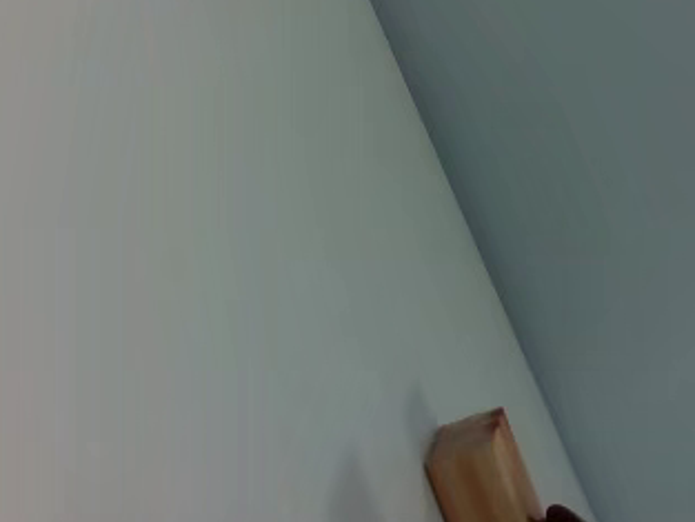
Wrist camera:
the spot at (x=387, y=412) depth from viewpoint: 26.2 cm
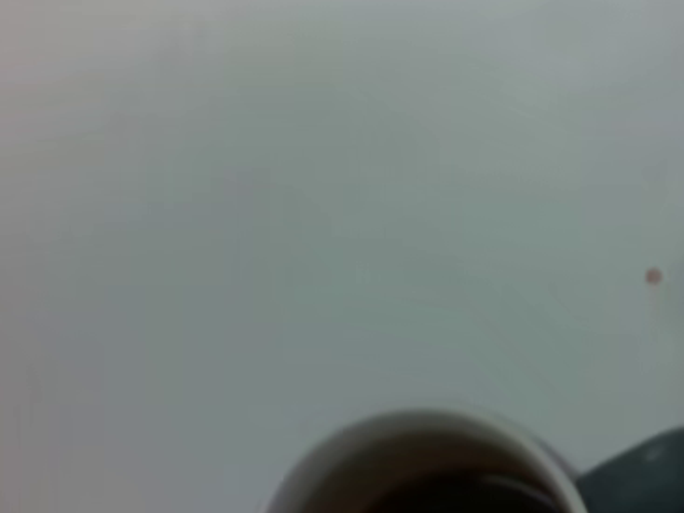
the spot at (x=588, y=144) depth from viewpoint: 36.7 cm
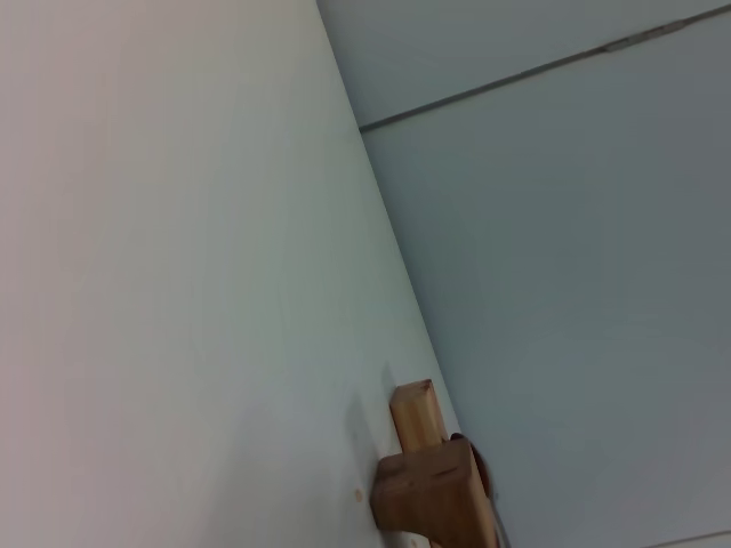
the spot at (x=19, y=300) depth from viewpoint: 7.8 cm
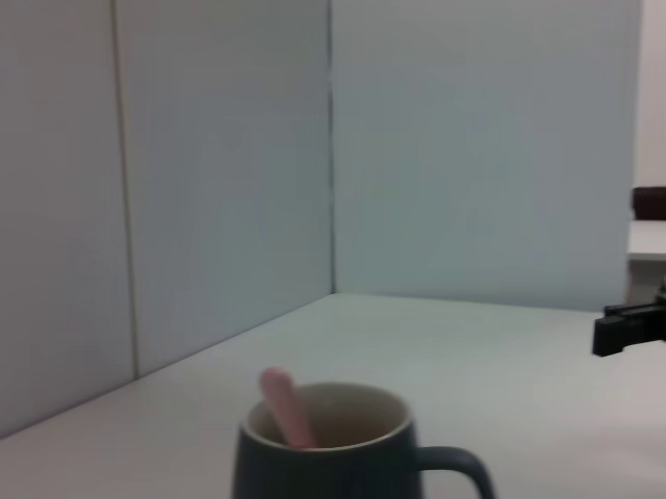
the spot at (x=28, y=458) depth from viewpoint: 45.5 cm
